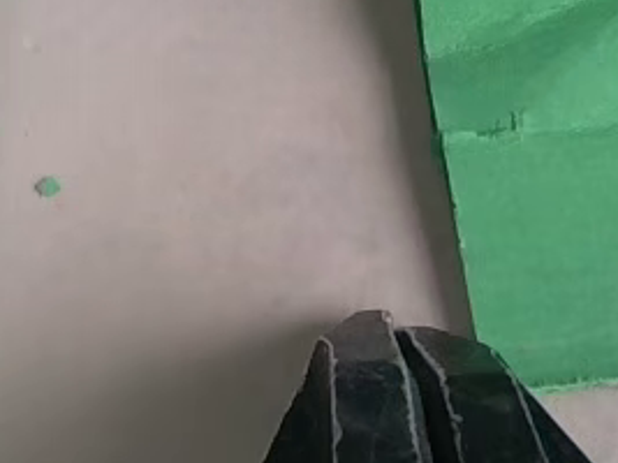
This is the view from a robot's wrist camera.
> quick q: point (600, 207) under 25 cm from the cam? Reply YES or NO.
YES
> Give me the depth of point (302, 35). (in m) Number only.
0.131
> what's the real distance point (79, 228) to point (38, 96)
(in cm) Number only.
2.3
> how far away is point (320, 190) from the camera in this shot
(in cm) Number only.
11.9
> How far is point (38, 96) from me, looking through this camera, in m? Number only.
0.128
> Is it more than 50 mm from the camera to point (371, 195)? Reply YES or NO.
YES
